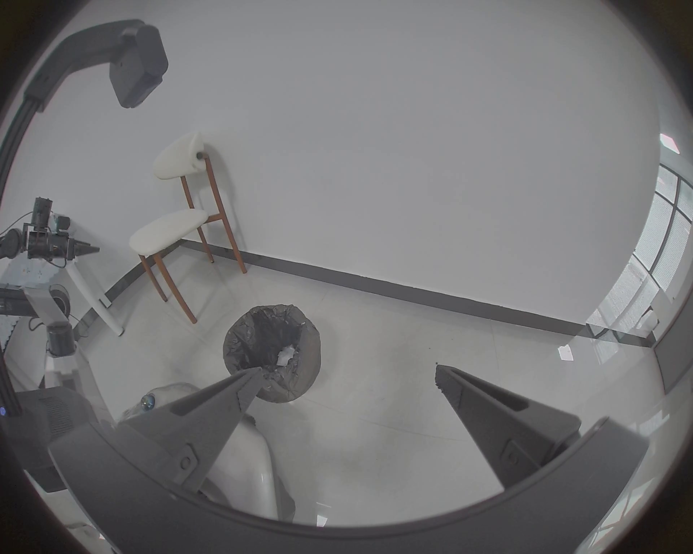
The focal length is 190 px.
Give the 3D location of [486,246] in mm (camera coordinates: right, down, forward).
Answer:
(484, -107, 550)

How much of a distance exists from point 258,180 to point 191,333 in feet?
2.501

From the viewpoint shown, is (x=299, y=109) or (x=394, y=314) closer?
(x=299, y=109)

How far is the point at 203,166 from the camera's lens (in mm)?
602

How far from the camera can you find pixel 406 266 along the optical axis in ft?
2.366

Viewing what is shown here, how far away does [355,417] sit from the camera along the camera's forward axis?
479 mm

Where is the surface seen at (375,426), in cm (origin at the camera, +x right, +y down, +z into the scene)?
(8.4, 43.6, 45.5)

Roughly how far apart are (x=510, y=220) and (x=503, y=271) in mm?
199

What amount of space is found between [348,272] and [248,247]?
0.622 meters

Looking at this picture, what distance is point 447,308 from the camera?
2.508ft

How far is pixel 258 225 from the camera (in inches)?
34.44

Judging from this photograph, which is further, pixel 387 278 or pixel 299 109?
pixel 387 278

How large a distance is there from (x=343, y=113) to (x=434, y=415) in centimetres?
96.9

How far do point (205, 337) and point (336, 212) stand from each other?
2.545 feet

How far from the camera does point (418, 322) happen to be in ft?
2.409

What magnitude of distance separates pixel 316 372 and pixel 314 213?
1.881 ft

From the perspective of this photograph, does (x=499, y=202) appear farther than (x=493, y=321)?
No

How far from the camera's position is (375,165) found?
537 mm

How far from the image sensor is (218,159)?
0.710 m

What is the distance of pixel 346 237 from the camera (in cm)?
74.1

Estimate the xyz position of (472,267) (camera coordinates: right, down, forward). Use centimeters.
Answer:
(46.8, -3.6, 61.4)
